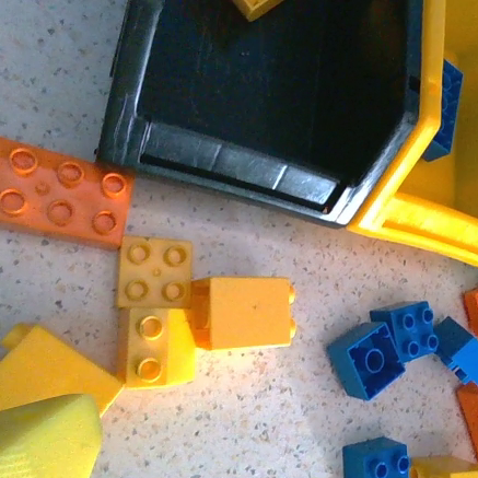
[request] If the arm slides the blue brick at pixel <375, 464> to the right in the image, does that move it toward or away from the yellow brick at pixel <156, 358>?
1) toward 2) away from
[reply] 2
[request] Would nudging the blue brick at pixel <375, 464> rightward in the camera's view give it more room from the orange brick at pixel <11, 185>?
1) yes 2) no
[reply] 1
[request] Which direction word would guide someone correctly about where the orange brick at pixel <11, 185> is relative to the yellow brick at pixel <156, 358>, left or right?
1) left 2) right
[reply] 1
